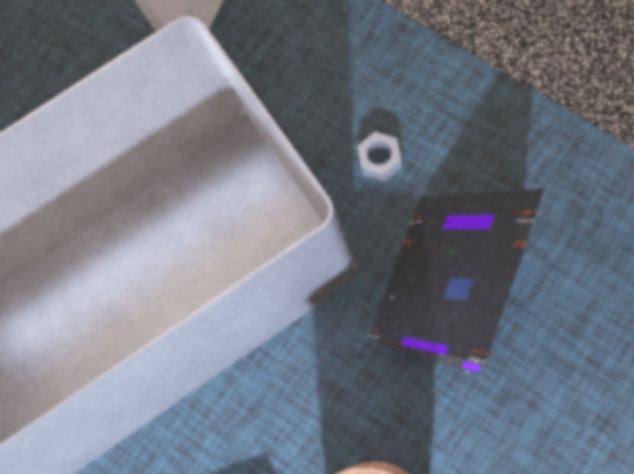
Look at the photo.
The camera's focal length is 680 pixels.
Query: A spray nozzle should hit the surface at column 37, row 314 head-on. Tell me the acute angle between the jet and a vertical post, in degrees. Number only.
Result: 0
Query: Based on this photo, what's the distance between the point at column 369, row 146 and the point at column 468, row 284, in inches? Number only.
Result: 6.1
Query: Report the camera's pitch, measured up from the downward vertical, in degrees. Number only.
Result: 18
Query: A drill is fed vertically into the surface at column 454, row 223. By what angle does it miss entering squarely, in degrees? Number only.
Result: 49
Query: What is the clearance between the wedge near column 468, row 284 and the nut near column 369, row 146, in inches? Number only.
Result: 1.2
